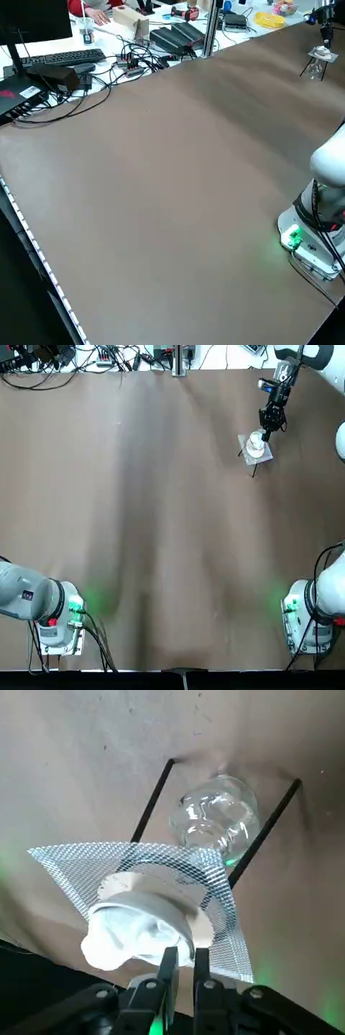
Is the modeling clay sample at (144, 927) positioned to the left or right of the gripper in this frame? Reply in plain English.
Compared with the jaws, the modeling clay sample at (144, 927) is off to the left.
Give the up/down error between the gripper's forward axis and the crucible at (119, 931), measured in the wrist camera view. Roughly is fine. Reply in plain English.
The gripper's vertical error to the crucible at (119, 931), expressed in its own frame, is 19 mm up.
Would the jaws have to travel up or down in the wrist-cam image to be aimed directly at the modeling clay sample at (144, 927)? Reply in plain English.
To line up on the modeling clay sample at (144, 927), the camera view shows the gripper should go up.
